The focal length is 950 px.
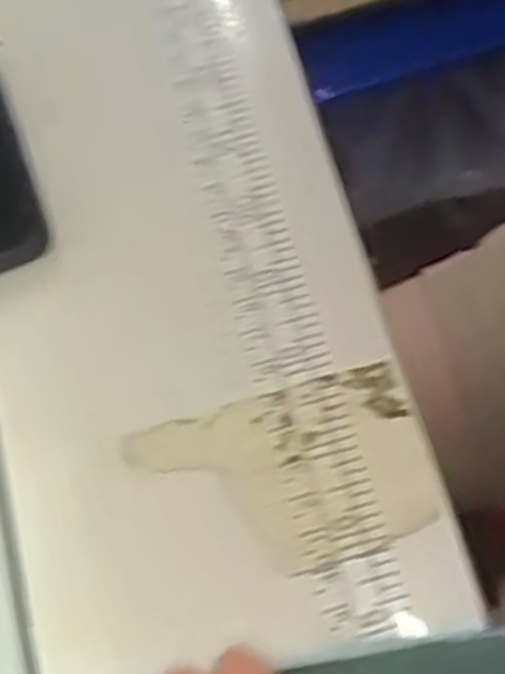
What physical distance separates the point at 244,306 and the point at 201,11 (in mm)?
111

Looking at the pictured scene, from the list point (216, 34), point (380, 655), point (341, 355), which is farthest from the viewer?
point (216, 34)

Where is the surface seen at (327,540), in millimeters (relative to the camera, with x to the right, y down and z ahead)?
(21, 57, 271)

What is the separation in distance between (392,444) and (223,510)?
52mm

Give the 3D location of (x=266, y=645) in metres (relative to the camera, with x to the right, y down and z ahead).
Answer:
(0.004, 0.083, 0.264)

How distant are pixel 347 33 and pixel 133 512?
40.6cm

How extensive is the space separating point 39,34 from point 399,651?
282 mm

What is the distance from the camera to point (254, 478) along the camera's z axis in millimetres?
278

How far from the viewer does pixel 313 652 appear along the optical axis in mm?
262

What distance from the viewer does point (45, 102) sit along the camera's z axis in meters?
0.396

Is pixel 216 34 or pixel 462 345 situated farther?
pixel 462 345

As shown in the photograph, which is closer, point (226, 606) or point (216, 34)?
point (226, 606)

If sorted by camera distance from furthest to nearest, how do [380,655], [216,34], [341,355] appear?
[216,34] → [341,355] → [380,655]

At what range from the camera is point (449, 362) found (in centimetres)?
45.6

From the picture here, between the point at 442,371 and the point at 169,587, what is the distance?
225 millimetres

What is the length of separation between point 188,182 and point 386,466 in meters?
0.109

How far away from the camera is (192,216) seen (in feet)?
0.995

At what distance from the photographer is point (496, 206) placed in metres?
0.855

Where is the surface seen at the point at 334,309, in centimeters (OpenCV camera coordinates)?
(2.5, -0.9, 29.0)

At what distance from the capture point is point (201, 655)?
0.867 ft

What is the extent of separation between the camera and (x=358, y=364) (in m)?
0.285

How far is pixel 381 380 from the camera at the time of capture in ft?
0.929
